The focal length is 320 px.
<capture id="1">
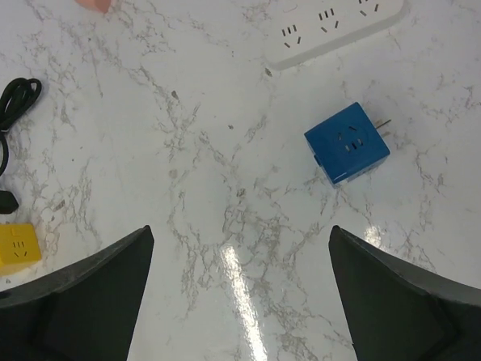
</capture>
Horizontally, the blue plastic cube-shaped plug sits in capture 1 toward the right.
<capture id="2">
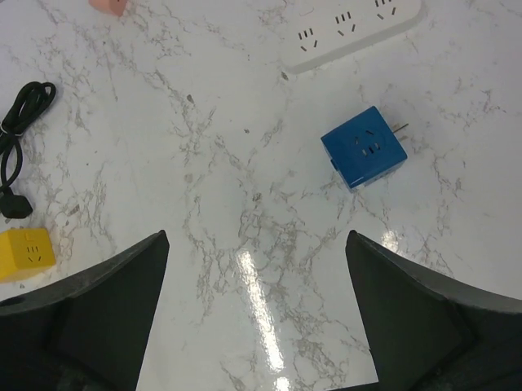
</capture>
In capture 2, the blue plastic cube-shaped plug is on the right.
